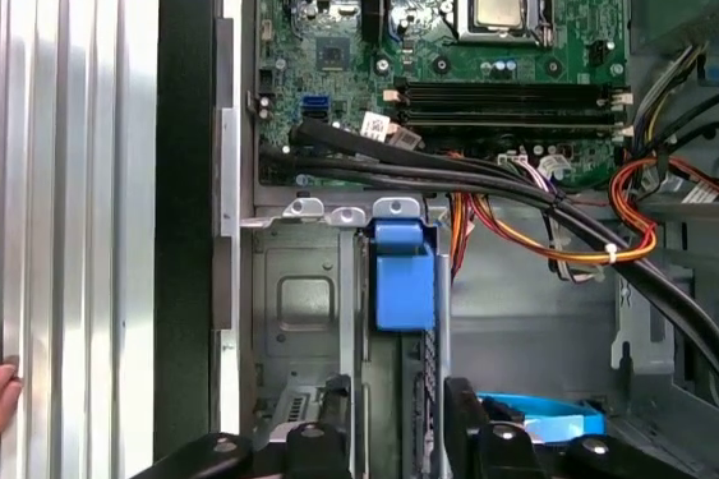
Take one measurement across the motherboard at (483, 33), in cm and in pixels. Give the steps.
True size ~ 24.7 cm
Opposite edges: (258, 33), (625, 33)
Size in the image = 625 - 258 = 367 px
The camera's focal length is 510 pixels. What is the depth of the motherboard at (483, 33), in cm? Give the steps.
Distance = focal length * true size / size in the image = 510 * 24.7 / 367 = 34.3 cm
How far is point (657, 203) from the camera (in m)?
0.299
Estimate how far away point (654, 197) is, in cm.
32.1
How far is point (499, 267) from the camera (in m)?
0.347
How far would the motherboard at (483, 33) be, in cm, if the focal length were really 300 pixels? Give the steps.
Distance = focal length * true size / size in the image = 300 * 24.7 / 367 = 20.2 cm
